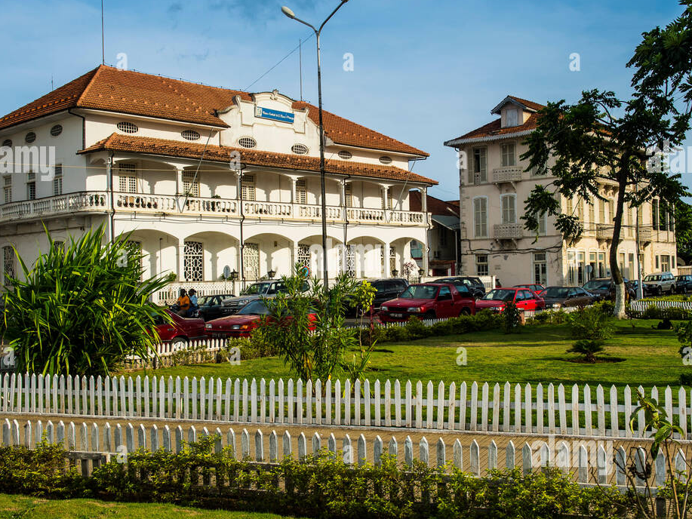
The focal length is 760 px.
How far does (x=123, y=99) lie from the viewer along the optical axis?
38623 millimetres

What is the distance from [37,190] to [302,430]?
33.2 metres

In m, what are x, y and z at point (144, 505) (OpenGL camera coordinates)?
(-2.09, -2.55, -7.76)

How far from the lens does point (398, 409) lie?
10.6m

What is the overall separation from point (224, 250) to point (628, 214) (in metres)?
33.4

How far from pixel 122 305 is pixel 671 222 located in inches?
2362

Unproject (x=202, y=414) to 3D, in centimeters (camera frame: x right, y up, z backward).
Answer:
(-213, -230, -1114)

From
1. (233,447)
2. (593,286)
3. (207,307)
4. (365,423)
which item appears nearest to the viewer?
(233,447)

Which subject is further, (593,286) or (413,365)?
(593,286)

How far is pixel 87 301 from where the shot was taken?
1282 cm

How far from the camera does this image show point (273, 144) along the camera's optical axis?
44315 millimetres

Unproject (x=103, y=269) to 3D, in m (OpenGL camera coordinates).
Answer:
(-4.16, -0.18, -13.04)

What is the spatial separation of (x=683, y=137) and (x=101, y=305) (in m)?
21.2

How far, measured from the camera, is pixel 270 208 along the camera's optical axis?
41.6 metres

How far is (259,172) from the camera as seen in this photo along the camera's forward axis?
4358cm

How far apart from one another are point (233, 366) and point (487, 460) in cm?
985

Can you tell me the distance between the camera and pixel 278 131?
44.6 metres

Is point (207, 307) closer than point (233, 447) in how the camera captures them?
No

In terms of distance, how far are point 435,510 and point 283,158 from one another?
37.4 m

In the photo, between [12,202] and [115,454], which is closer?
[115,454]

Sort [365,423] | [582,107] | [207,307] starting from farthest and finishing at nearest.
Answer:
[207,307] > [582,107] > [365,423]

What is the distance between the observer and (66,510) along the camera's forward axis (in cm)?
750

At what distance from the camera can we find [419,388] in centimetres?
1040
